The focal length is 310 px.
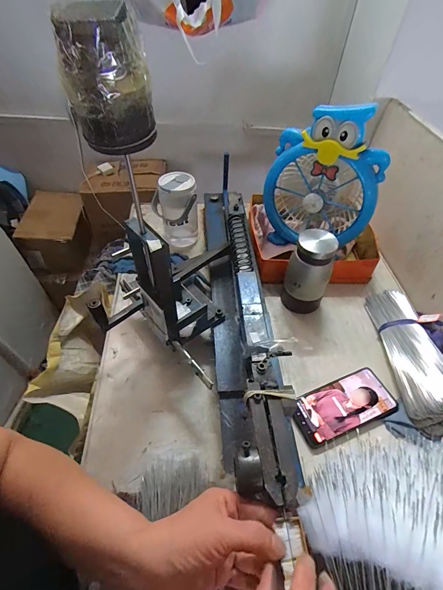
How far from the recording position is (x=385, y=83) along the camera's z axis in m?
0.768

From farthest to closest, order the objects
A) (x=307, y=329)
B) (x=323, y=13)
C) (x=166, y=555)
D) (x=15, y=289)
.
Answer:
1. (x=15, y=289)
2. (x=323, y=13)
3. (x=307, y=329)
4. (x=166, y=555)

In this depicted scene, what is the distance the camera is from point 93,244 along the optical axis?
3.863 feet

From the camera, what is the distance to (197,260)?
59.8cm

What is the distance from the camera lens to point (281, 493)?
281mm

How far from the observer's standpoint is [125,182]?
41.53 inches

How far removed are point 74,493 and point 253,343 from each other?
0.233 meters

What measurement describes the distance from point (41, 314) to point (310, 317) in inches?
44.68

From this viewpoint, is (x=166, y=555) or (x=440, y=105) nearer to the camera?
(x=166, y=555)

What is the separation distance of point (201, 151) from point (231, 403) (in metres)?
0.950

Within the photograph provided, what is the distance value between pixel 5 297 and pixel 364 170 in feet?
4.124

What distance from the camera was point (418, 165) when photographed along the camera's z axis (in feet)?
2.096

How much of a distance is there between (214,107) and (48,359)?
1.059 meters

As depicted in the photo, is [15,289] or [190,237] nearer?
[190,237]

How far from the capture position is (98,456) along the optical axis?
0.437 metres

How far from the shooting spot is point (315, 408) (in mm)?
487

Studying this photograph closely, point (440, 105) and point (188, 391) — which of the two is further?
point (440, 105)

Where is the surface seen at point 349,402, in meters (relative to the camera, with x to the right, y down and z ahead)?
(0.202, 0.170, 0.492)

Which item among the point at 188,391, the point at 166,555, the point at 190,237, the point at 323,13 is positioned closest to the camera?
the point at 166,555

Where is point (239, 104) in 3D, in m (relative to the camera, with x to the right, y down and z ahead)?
(0.069, -0.734, 1.200)

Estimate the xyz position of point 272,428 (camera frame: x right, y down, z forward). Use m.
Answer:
(0.052, 0.137, 0.318)

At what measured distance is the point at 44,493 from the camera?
283 mm

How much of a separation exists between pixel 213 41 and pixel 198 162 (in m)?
0.398
